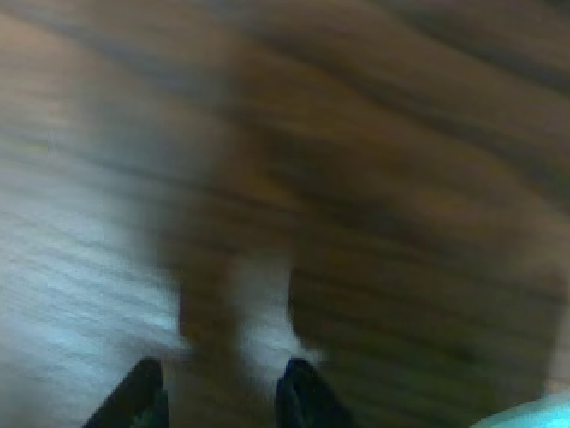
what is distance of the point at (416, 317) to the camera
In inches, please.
Roughly 4.2 inches.
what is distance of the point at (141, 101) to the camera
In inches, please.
Roughly 3.7 inches.
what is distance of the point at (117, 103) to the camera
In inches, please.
Roughly 3.7 inches.
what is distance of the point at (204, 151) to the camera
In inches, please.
Roughly 3.8 inches.
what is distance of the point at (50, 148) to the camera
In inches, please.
Roughly 3.8 inches.
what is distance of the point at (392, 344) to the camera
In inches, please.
Roughly 4.2 inches.
